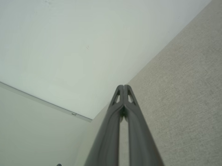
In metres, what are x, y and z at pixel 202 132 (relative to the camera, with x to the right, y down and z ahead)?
(0.136, 0.074, 0.155)

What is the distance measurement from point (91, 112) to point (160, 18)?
34.13 inches

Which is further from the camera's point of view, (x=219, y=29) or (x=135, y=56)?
(x=135, y=56)

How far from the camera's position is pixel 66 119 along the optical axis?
1.04 m

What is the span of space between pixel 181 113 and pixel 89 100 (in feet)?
2.63

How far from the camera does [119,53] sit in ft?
2.08

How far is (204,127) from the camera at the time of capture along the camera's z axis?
15.4cm

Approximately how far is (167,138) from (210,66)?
0.15 m

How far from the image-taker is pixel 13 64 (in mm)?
798

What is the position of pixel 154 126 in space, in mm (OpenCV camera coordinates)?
(95, 95, 241)

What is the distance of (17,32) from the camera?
664mm

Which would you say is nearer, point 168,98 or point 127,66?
point 168,98

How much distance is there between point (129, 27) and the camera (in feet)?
1.77

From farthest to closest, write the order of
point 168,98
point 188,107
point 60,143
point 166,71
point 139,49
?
point 60,143 → point 139,49 → point 166,71 → point 168,98 → point 188,107

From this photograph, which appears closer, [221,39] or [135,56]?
[221,39]

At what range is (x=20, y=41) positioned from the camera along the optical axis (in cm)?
69.7

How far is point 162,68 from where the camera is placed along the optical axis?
32.1cm

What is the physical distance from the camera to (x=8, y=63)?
79.0 centimetres

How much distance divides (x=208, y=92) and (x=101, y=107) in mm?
839

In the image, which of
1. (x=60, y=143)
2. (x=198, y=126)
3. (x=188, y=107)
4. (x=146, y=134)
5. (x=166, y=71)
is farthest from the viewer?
(x=60, y=143)

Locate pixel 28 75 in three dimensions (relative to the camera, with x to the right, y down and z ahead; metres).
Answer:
(-0.595, -0.053, 0.865)

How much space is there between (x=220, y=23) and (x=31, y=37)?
0.84 metres

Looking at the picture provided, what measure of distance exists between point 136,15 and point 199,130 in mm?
515
